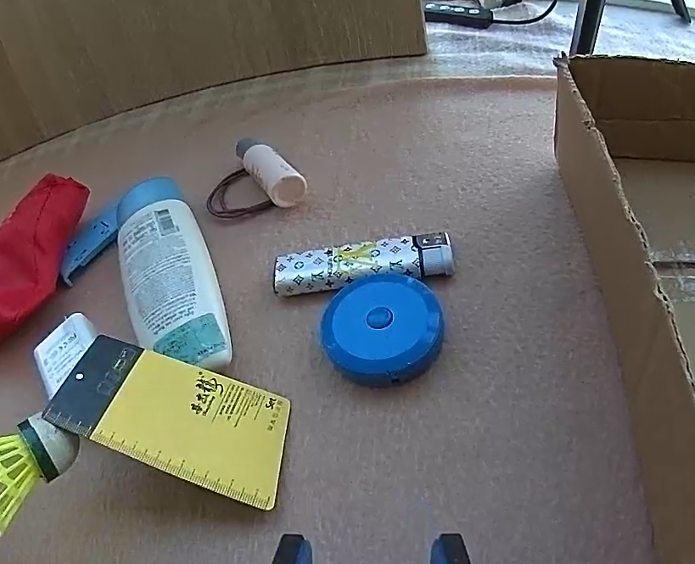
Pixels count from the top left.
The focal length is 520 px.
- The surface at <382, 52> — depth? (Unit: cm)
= 38.1
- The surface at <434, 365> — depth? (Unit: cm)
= 20.3
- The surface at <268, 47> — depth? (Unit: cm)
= 39.2
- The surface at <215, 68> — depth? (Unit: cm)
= 40.8
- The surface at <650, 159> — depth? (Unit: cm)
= 25.0
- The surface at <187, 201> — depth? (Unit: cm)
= 31.6
